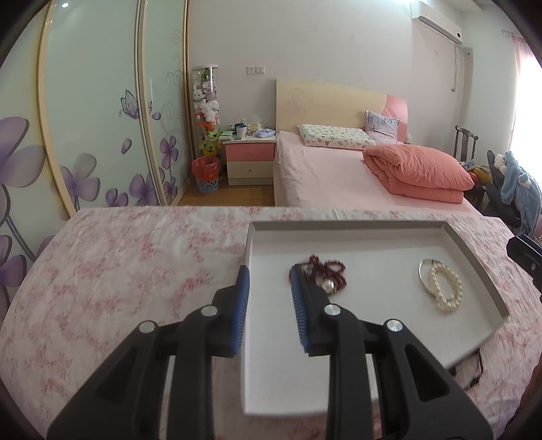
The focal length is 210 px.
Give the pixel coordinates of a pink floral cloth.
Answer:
(119, 278)

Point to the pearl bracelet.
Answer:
(445, 288)

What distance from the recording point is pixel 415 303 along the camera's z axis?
0.18 m

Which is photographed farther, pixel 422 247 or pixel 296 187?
pixel 296 187

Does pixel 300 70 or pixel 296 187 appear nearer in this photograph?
pixel 296 187

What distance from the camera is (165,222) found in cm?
30.4

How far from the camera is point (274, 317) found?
0.18 meters

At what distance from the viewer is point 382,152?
3.737 feet

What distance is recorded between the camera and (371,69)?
1571mm

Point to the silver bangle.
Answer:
(422, 271)

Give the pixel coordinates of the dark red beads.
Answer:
[324, 271]

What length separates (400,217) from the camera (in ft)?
1.06

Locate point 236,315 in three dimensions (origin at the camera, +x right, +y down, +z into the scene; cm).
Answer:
(-1.4, 3.8, 7.7)

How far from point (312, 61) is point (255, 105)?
75.1cm

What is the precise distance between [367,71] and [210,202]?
2099 mm

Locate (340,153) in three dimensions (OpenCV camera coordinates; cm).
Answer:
(55.2, -53.2, 152.0)

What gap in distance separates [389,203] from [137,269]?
3.601ft

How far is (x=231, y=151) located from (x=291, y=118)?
2.234ft

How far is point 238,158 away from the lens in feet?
5.94

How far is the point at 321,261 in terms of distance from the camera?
0.793 ft

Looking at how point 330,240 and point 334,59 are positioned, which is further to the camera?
point 334,59
